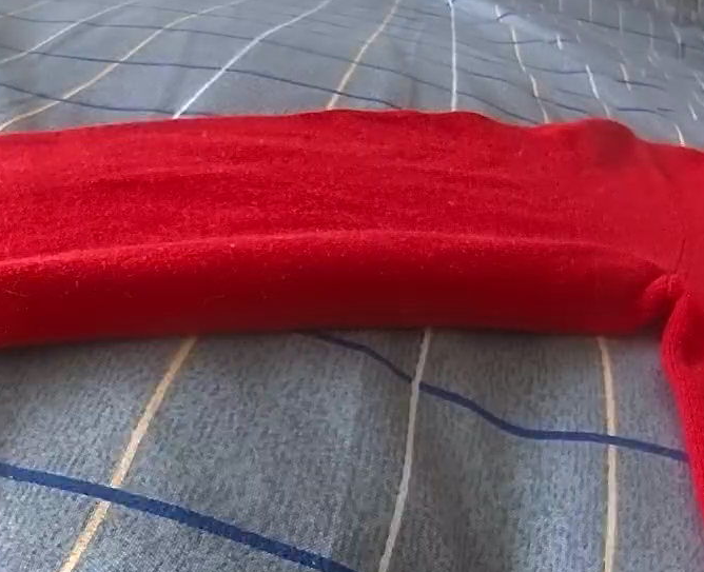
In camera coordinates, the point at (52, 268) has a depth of 4.7 inches.
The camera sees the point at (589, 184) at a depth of 9.4 inches.
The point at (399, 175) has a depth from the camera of 7.8 inches.
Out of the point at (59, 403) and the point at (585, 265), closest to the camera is the point at (59, 403).
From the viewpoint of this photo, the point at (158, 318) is 5.0 inches away.
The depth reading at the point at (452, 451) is 4.7 inches.
